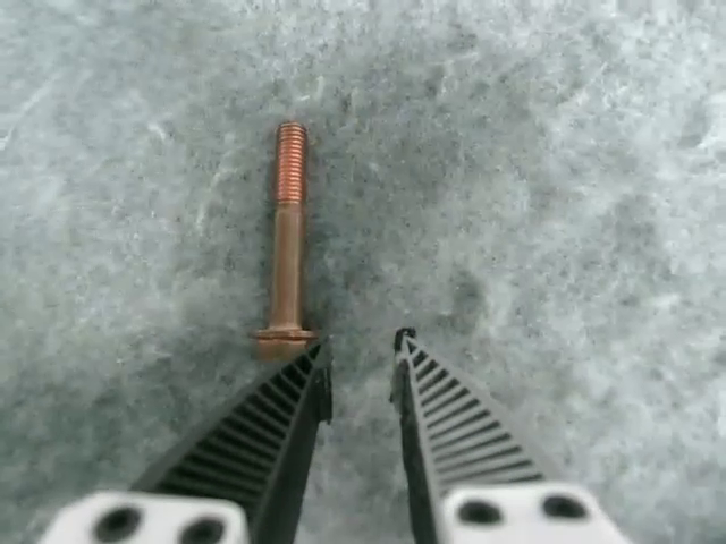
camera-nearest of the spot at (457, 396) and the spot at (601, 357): the spot at (457, 396)
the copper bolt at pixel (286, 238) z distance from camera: 154 mm
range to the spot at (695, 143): 163 mm
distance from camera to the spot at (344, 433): 156 mm
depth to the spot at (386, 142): 165 mm
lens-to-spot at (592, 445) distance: 153 mm
